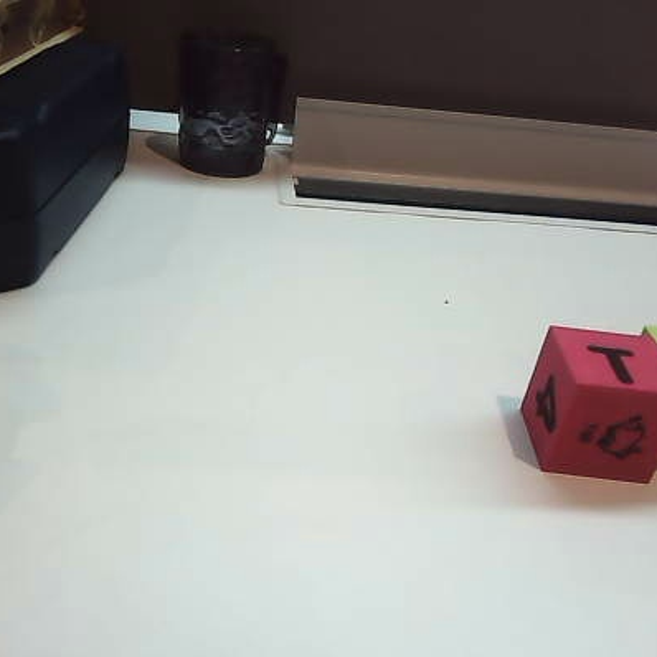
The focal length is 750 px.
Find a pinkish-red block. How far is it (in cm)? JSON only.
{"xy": [605, 403], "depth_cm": 32.4}
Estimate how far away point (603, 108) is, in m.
0.69
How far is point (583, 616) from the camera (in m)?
0.28
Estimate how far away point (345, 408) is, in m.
0.37
